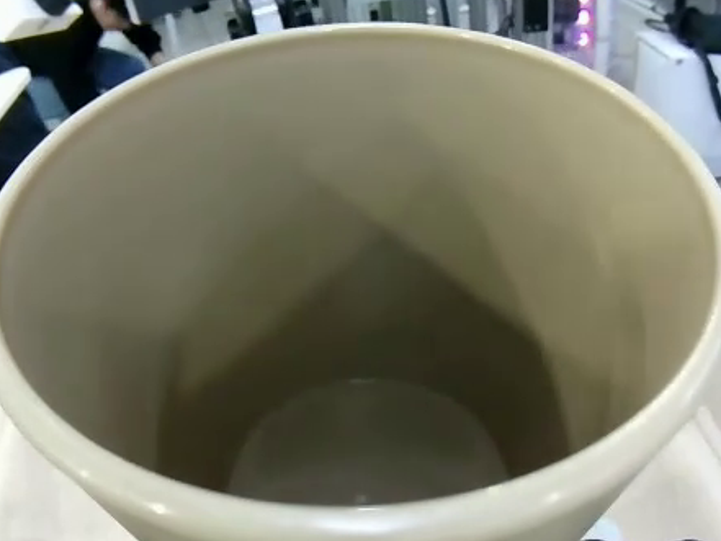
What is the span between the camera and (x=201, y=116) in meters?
0.11

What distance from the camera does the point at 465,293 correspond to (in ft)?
0.43

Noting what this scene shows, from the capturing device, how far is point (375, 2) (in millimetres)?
1692

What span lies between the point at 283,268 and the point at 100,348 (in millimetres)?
47

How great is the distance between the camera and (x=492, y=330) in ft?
0.43

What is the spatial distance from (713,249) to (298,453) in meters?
0.11

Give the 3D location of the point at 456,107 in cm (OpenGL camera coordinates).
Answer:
(1.9, 3.2, -11.2)

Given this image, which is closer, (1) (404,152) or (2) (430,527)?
(2) (430,527)

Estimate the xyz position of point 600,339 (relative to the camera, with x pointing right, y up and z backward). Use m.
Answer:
(0.044, -0.012, -0.102)

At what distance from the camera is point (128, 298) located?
0.10m

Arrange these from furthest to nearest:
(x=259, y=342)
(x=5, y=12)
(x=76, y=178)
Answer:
1. (x=5, y=12)
2. (x=259, y=342)
3. (x=76, y=178)

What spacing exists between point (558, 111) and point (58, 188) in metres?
0.09

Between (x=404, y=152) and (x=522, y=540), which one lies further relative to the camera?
(x=404, y=152)

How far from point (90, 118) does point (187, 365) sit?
0.06 metres

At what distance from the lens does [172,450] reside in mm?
118

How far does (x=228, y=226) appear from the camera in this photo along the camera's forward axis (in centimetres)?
12.0

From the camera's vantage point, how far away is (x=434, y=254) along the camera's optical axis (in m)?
0.13
